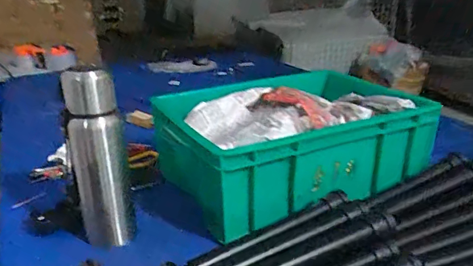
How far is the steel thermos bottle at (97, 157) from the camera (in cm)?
57.6
